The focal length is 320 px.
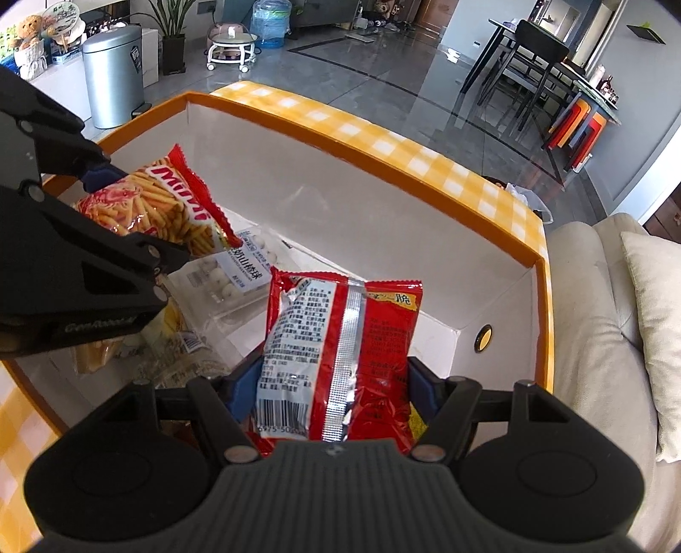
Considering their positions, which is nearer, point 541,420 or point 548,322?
point 541,420

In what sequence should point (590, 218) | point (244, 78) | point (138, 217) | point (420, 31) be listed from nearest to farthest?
point (138, 217), point (244, 78), point (590, 218), point (420, 31)

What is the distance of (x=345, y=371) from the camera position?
0.389 ft

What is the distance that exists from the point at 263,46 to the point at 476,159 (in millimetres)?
1552

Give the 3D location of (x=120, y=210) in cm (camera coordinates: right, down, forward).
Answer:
(-9.9, -3.5, 12.0)

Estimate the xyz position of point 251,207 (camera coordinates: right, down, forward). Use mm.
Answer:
(-73, -69, 264)

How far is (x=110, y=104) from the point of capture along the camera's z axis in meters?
0.838

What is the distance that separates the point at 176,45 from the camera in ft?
3.692

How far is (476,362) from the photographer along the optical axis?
213mm

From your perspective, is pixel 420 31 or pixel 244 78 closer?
pixel 244 78

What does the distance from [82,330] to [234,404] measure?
0.054m

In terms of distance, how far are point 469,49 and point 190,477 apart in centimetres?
466.0

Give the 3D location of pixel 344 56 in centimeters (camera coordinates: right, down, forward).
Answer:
(6.3, -168.7, 189.0)

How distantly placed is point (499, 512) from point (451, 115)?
213.0 cm

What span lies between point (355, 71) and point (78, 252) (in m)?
2.186

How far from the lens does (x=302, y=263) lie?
0.882ft

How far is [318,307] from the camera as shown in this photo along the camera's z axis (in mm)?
135

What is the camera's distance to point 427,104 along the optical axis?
5.524 ft

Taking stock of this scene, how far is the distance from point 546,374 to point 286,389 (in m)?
0.126

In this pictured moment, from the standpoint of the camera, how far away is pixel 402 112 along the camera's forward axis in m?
1.500

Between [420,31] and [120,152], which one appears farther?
[420,31]

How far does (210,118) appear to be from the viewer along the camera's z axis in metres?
0.205

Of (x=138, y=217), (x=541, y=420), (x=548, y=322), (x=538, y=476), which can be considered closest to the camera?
(x=538, y=476)
